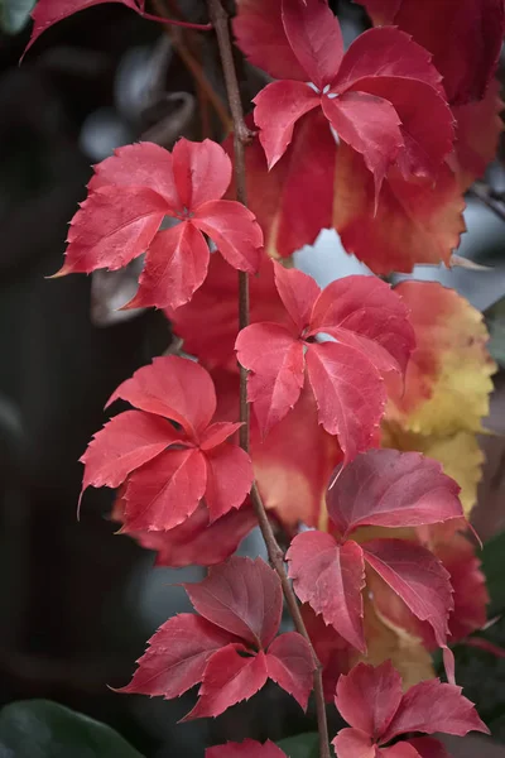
- what is distance of the pink leaf at pixel (392,492) to the camera
(in m)
- 0.51 m
- Find the distance between the yellowing leaf at pixel (443,364) and the camera. (in m)
- 0.57 m
- distance camera the red leaf at pixel (143,215)
(in m)
- 0.51 m
- For this image, determine the depth of point (10,128). (in m)
- 0.63 m
- How much is the distance from the pink leaf at pixel (392,492) to the yellowing leaf at pixel (443,364)? (in m)
- 0.09 m
- I'd like to know the distance between the red leaf at pixel (143,215) and point (10,128). (in m)
- 0.16 m
- Point (34,387) — depth? (in m)
- 0.62 m
- is the camera less than 0.2 m away from point (193,463)
- No
